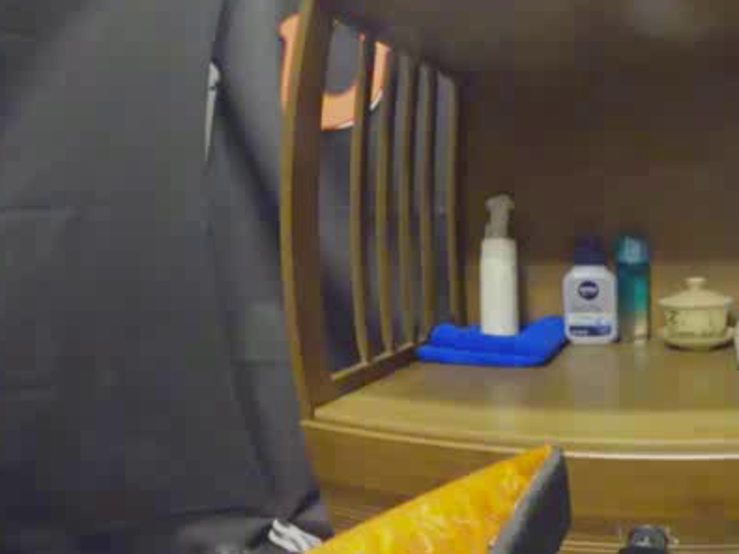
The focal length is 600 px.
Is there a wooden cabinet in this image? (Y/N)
Y.

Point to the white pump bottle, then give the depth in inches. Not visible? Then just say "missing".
(x=498, y=268), 27.6 inches

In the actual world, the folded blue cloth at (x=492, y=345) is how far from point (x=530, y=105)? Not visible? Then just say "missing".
13.4 inches.

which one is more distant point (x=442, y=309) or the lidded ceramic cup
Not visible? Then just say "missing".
Point (x=442, y=309).

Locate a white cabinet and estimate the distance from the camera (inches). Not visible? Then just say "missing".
missing

